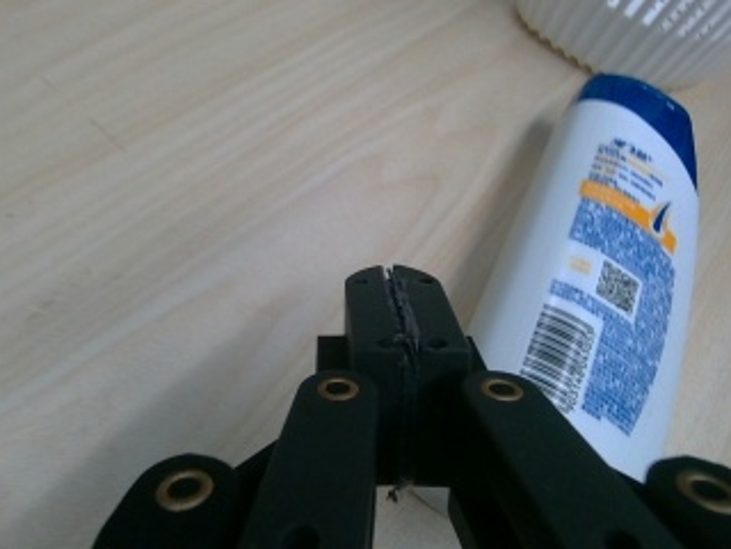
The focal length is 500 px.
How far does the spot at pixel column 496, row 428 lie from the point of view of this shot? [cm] 6.3 cm
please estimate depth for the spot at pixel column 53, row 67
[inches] 6.9 in
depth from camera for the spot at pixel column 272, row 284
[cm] 15.7 cm
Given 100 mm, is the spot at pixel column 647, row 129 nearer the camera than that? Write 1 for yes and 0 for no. 0
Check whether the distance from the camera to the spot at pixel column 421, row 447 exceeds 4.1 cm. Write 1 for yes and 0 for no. 1
